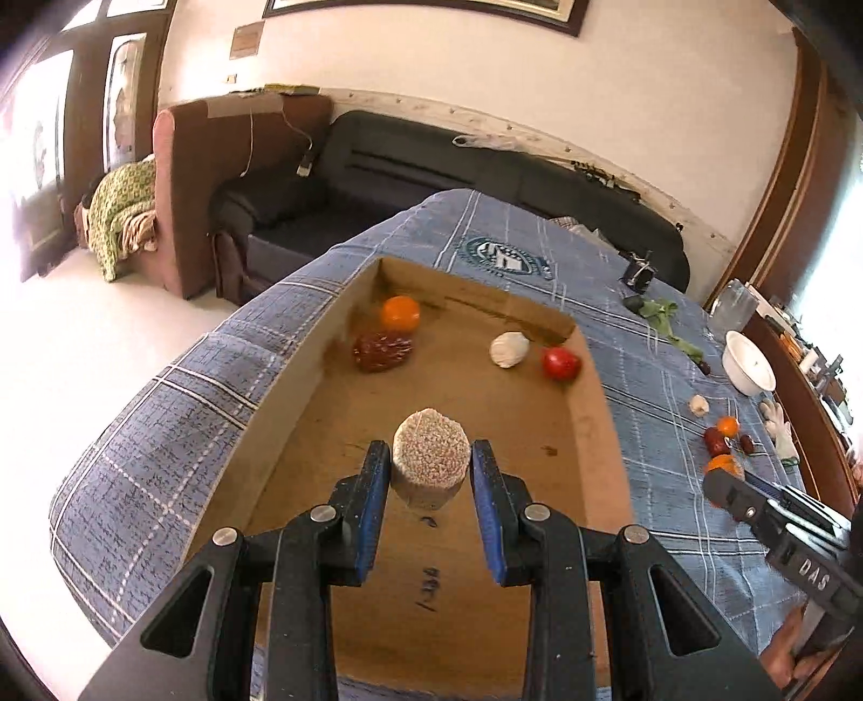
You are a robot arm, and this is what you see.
Q: camera to the dark brown fruit at pixel (378,351) distance pls
Roughly is fine. Answer in a sentence.
A: It's 23 centimeters away.
Q: Is the dark brown fruit at pixel (378,351)'s width under 5 centimeters? Return a boolean.
A: true
Q: Which is farther out, the red tomato at pixel (561,366) or the blue plaid cloth? Answer in a sentence.
A: The red tomato sits farther back.
